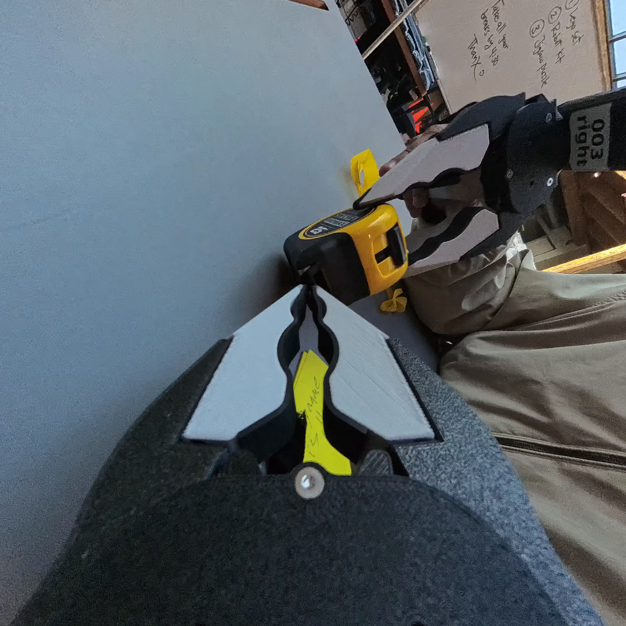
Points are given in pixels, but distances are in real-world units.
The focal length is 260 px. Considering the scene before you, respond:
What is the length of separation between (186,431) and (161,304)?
9.4cm

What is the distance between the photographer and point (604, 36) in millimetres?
1174

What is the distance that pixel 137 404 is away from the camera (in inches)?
4.60

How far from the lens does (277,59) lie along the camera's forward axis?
34.0cm

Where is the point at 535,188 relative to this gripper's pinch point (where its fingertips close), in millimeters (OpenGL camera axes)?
(171, 81, -49)

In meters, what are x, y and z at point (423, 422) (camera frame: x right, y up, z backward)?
(0.028, -0.028, -0.067)

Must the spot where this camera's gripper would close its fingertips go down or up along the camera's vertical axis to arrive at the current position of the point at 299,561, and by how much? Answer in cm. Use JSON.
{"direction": "down", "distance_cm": 5.4}

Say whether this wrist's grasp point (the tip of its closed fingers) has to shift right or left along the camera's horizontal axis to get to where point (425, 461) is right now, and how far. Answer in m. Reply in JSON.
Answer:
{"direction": "right", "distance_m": 0.025}

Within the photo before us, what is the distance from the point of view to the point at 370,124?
2.052 ft

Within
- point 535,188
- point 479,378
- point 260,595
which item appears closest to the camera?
point 260,595

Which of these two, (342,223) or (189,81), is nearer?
(342,223)

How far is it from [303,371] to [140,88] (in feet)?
0.713

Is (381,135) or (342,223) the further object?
(381,135)

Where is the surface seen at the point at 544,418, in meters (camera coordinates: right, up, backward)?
(0.261, -0.119, -0.295)

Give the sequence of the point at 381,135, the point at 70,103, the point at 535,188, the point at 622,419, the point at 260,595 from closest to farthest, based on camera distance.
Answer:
the point at 260,595 < the point at 70,103 < the point at 535,188 < the point at 622,419 < the point at 381,135

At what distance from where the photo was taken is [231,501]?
4.9 cm

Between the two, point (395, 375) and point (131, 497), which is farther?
point (395, 375)

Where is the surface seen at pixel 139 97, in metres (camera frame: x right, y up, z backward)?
(-0.109, 0.136, -0.166)

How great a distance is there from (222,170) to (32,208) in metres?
0.123

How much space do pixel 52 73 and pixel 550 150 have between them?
12.29 inches

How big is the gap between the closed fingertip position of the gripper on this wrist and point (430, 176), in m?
0.113

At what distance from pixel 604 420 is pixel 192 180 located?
434 millimetres

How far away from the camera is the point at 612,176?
429.8cm

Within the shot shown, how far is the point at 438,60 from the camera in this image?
4.450ft

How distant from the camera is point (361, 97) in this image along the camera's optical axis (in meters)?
0.638

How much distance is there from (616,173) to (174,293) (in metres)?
6.880

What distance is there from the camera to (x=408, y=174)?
0.560ft
